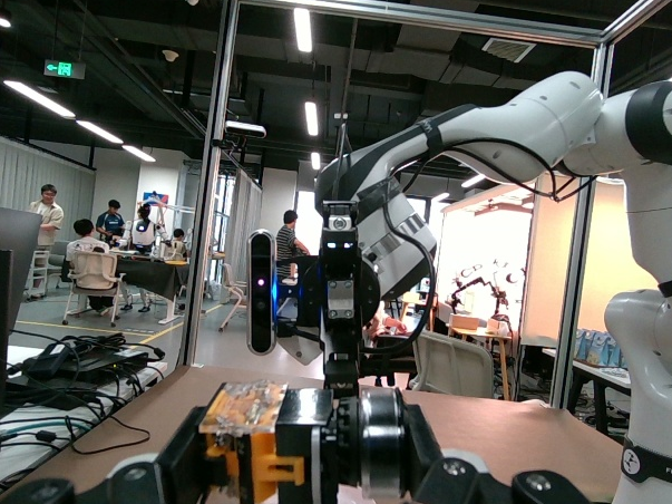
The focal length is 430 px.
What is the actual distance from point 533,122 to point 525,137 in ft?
0.072

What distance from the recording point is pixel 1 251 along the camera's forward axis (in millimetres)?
886

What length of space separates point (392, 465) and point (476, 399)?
4.543ft

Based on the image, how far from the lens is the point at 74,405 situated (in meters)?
0.979

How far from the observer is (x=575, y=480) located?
0.873 metres

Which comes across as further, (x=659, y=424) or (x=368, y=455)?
(x=659, y=424)

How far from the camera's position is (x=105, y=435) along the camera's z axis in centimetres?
82.6

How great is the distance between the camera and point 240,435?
12.6 cm

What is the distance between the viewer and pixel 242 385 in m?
0.154

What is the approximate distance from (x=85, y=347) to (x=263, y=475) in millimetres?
1336

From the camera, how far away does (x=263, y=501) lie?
0.127 meters

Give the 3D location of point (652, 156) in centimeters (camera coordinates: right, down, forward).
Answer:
(38.1, -11.4, 51.7)

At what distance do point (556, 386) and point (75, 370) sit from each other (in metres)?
1.422

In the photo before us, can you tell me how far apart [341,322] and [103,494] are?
11.64 inches

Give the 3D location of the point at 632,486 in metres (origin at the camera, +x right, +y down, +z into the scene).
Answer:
(0.478, 0.378, 0.684)

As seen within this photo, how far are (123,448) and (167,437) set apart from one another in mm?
88

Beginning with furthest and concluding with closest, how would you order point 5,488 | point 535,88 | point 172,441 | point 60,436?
1. point 60,436
2. point 5,488
3. point 535,88
4. point 172,441

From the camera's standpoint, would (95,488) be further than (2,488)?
No

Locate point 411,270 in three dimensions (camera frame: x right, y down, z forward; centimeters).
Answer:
(8.4, 2.1, 47.8)

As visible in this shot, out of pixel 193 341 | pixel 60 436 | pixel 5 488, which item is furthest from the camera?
pixel 193 341

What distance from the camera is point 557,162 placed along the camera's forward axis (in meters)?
0.550

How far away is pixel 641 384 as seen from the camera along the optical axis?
2.273 feet

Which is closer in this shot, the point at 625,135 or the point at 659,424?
the point at 625,135
